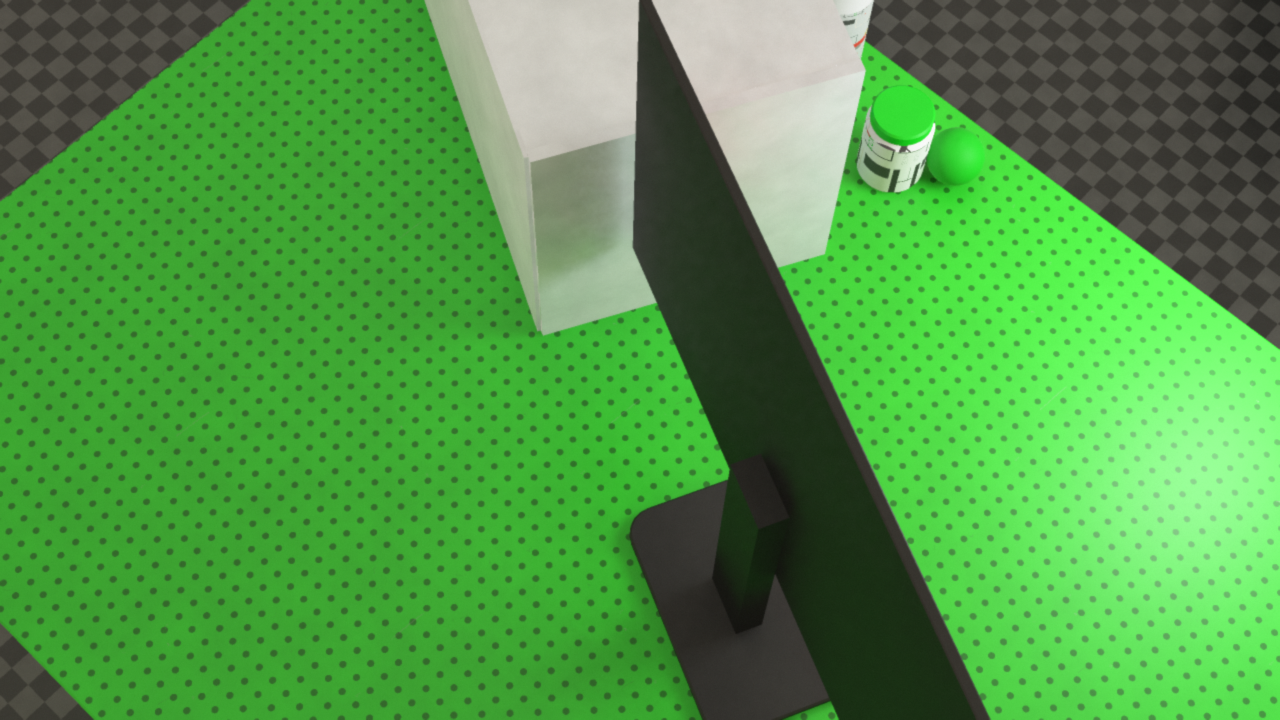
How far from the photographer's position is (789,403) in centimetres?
126.8

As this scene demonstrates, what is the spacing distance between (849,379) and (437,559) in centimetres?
41.7

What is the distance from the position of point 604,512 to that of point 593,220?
0.897ft

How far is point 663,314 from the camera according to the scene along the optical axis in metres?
1.595

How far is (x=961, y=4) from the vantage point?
292.3 cm

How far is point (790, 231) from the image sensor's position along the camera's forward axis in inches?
67.88

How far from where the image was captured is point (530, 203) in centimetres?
153.4

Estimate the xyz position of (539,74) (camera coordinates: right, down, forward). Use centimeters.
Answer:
(-8.1, -23.1, 150.1)

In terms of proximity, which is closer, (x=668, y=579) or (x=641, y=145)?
(x=641, y=145)

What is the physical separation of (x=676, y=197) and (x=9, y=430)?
70.4 cm

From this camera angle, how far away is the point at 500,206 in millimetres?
1755

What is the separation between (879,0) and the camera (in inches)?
115.11

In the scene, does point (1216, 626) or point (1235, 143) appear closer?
point (1216, 626)

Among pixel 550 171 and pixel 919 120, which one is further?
pixel 919 120

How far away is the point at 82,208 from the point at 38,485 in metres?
0.288

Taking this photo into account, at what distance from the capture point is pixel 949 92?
9.360ft

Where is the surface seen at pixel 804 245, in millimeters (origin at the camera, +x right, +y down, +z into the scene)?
(156, -109, 1760)

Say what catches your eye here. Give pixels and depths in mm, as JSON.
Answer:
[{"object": "jar", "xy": [896, 138], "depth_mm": 1732}, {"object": "monitor", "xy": [787, 474], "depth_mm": 1345}]
